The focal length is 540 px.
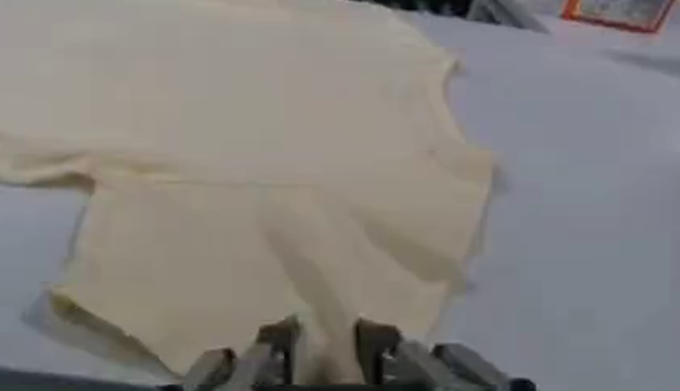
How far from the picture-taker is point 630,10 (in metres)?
0.67

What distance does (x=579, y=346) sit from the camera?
9.37 inches

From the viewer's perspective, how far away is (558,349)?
234 millimetres

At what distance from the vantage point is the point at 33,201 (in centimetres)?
25.8

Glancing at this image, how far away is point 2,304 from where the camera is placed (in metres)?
0.21

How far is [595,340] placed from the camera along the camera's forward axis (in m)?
0.24

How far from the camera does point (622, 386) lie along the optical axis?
224mm

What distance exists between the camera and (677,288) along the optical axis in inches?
10.74
